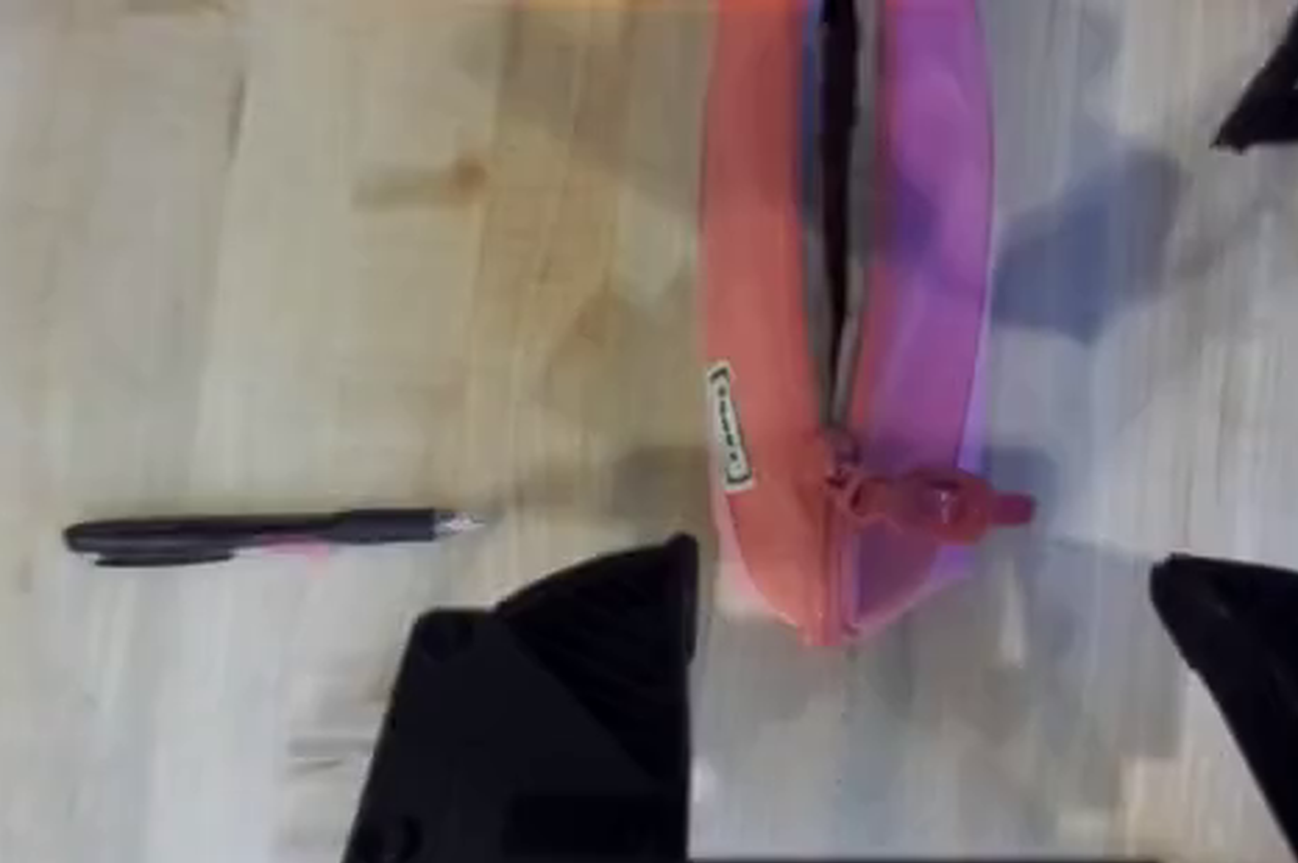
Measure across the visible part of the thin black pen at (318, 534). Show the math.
True size ≈ 13.6 cm
Opposite edges: (65, 545), (469, 529)
Size in pixels = √((469 - 65)² + (545 - 529)²) = 404 px
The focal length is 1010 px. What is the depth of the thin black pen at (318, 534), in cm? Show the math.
Depth = focal length × true size / size in pixels = 1010 × 13.6 / 404 = 34.0 cm
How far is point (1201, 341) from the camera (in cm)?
32.9
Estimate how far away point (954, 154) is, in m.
0.278
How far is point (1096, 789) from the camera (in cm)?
32.3
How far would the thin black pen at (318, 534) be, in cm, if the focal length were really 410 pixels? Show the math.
Depth = focal length × true size / size in pixels = 410 × 13.6 / 404 = 13.8 cm
